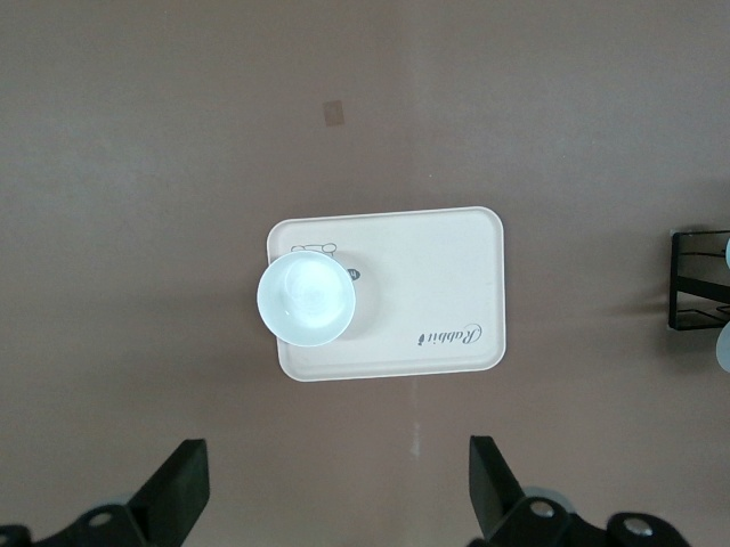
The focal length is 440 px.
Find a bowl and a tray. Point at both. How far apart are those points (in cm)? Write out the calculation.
Bowl: at (307, 298), depth ≈ 57.4 cm
Tray: at (435, 275), depth ≈ 58.3 cm
Difference across the image ≈ 16.9 cm
Depth difference = 58.3 − 57.4 = 0.9 cm
Straight-line distance = √(difference across the image² + depth difference²) = √(16.9² + 0.9²) = 16.9 cm
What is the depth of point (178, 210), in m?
0.573
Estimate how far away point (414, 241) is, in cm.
57.5
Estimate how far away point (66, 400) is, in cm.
61.6
